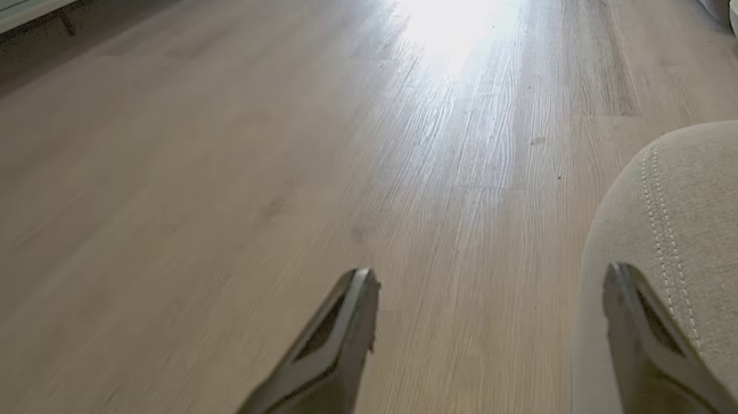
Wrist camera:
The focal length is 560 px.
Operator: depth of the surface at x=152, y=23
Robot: Approximately 1943 millimetres.
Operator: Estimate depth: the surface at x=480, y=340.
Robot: Approximately 676 millimetres.
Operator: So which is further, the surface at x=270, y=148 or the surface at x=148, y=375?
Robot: The surface at x=270, y=148.
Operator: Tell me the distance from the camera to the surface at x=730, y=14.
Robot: Approximately 1261 millimetres.
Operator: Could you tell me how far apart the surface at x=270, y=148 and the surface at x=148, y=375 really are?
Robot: Approximately 532 millimetres.
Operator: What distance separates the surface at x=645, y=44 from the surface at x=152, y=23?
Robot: Approximately 1513 millimetres.
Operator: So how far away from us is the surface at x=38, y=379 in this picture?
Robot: Approximately 752 millimetres.
